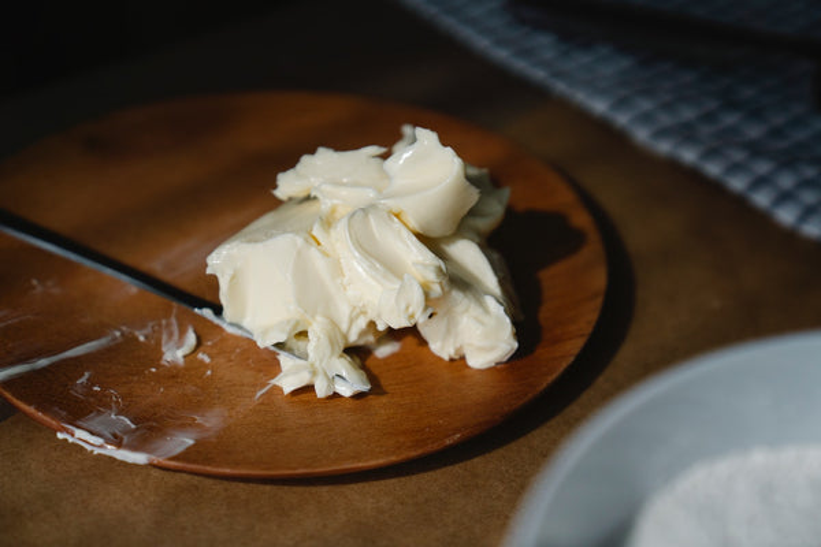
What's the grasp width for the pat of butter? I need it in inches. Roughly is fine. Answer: Roughly 3 inches.
